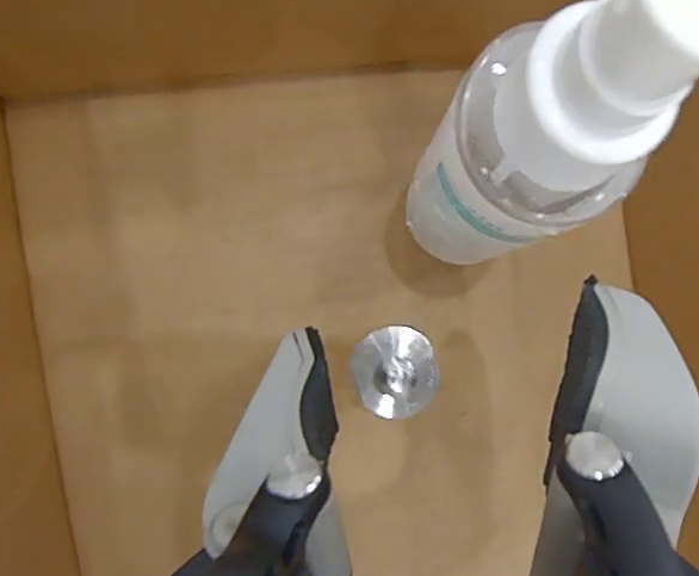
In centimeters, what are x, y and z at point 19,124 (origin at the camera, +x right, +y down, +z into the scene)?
(-10.2, -5.1, 20.3)

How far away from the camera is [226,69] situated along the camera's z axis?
196 millimetres

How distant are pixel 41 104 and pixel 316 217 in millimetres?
91

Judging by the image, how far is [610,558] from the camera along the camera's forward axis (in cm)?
6.7

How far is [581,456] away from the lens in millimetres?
82

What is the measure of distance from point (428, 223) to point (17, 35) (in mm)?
117

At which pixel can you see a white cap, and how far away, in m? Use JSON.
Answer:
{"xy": [548, 141], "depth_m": 0.090}

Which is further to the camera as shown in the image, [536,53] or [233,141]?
[233,141]

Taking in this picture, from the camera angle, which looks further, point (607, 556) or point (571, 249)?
point (571, 249)

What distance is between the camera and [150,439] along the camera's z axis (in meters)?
0.20

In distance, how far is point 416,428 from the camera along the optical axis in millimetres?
199

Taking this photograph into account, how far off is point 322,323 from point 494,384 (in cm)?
6.4

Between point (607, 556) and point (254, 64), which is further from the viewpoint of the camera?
point (254, 64)

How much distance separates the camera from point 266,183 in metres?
0.20

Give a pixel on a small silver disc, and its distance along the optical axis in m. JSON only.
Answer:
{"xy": [394, 372], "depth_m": 0.198}

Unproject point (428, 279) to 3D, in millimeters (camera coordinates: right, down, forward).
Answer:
(27, -3, 201)

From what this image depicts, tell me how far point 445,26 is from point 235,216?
0.09 meters

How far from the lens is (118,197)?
0.20m

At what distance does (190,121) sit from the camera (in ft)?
0.67
